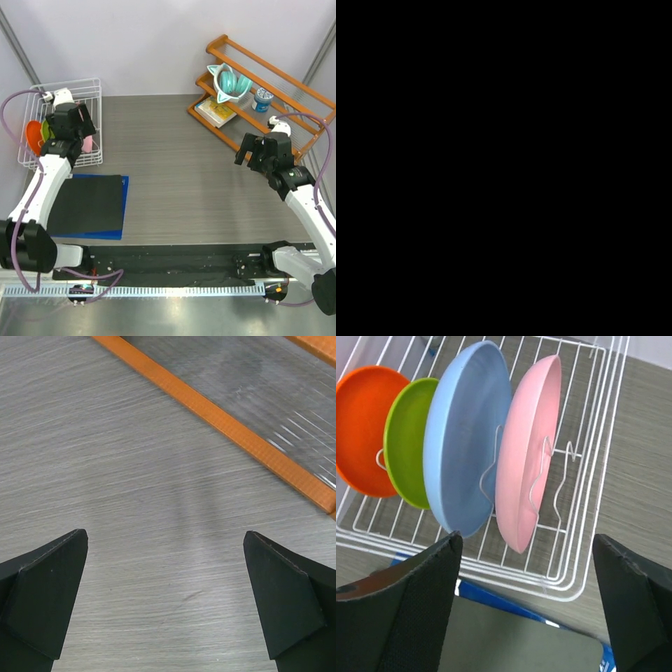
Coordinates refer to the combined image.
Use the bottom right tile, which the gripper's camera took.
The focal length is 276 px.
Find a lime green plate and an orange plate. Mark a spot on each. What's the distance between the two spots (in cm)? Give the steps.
Lime green plate: at (406, 441), depth ≈ 28.7 cm
Orange plate: at (357, 427), depth ≈ 29.6 cm
Gap in the image plane ≈ 6.1 cm
Depth gap = 29.6 − 28.7 = 0.9 cm
Straight-line distance = √(gap in the image plane² + depth gap²) = √(6.1² + 0.9²) = 6.2 cm
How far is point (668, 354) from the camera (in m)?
0.43
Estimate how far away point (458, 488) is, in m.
0.28
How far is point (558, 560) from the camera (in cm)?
36.8
